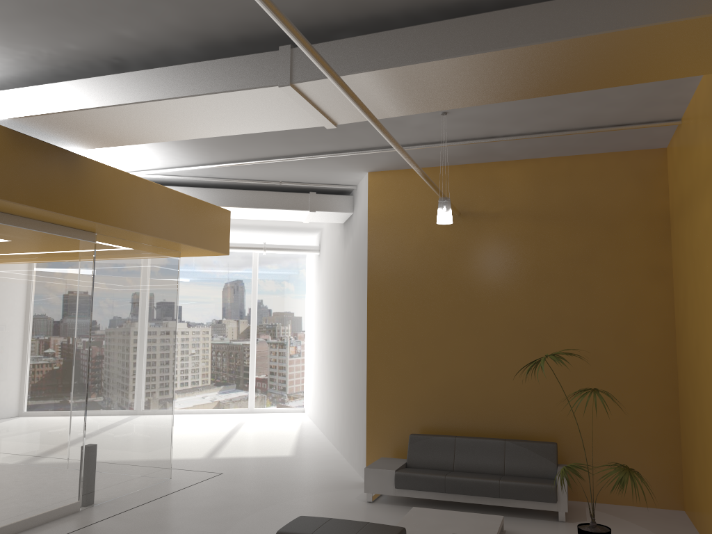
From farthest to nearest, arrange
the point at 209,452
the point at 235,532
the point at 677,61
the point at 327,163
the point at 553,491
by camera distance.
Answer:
1. the point at 209,452
2. the point at 327,163
3. the point at 553,491
4. the point at 235,532
5. the point at 677,61

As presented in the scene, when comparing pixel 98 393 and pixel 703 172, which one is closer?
pixel 703 172

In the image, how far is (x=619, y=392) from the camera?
7797mm

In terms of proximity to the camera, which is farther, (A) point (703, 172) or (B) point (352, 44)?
(A) point (703, 172)

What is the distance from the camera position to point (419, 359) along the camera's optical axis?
8678 millimetres

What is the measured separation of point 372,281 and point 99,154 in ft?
13.8

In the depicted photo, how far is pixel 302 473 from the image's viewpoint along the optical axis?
9.23m

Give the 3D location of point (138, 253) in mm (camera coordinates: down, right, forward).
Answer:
(-183, -2926, 8303)

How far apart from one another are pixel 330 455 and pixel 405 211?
14.9 ft

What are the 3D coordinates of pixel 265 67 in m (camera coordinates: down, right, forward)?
(-1.59, -0.72, 4.91)

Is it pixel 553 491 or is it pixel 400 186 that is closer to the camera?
pixel 553 491

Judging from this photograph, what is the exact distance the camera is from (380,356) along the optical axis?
8869mm

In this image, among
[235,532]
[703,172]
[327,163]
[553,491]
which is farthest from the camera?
[327,163]

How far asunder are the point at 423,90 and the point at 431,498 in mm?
4864

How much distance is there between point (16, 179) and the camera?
590cm

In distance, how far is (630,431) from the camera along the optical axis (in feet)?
25.3

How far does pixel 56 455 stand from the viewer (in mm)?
6903

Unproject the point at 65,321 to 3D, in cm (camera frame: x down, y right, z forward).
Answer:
(63, -333, 708)

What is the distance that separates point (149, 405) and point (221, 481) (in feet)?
4.90

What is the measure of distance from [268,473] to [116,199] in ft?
15.1

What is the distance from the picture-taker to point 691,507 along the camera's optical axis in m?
6.97

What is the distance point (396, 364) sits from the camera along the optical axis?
8.78 meters

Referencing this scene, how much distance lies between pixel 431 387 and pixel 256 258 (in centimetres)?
922
